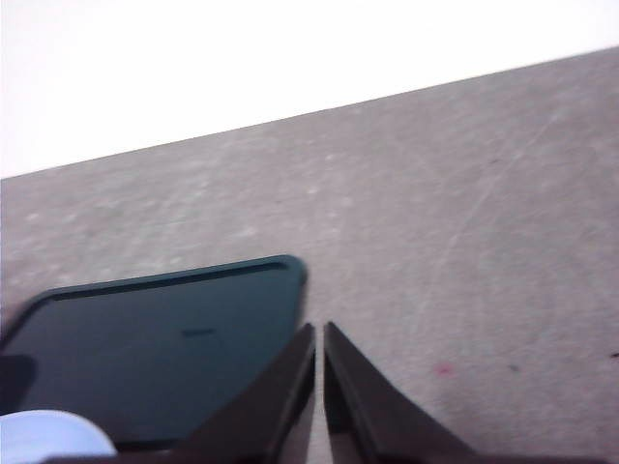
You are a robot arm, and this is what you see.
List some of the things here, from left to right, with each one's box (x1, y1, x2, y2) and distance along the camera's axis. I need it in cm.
white plate: [0, 410, 116, 464], 25.0 cm
dark green tray: [0, 255, 306, 450], 30.5 cm

